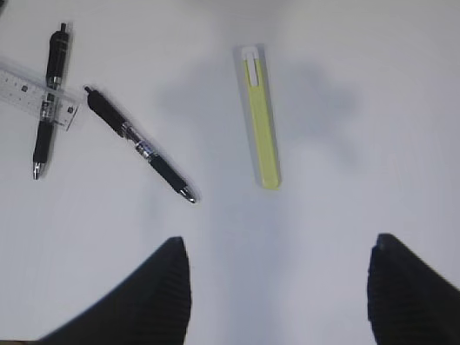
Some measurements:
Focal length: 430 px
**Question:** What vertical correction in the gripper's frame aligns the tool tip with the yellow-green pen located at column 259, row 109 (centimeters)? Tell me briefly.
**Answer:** Move the gripper 4.3 cm down.

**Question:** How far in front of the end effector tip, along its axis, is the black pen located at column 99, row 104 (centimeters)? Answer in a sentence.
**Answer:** Only counting the approach direction, the black pen located at column 99, row 104 is forward of the fingertip plane by 28.0 cm.

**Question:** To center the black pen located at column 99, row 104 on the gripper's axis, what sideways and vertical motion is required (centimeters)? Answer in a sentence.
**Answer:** It's 15.5 cm left and 4.4 cm down in the gripper's frame.

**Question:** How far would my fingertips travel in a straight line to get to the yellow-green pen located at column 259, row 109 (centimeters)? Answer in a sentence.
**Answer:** The straight-line distance between the gripper tips and the yellow-green pen located at column 259, row 109 is 26.3 cm.

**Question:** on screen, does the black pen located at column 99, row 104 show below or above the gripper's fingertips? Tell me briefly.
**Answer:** In the picture, the black pen located at column 99, row 104 is above the gripper's fingertips.

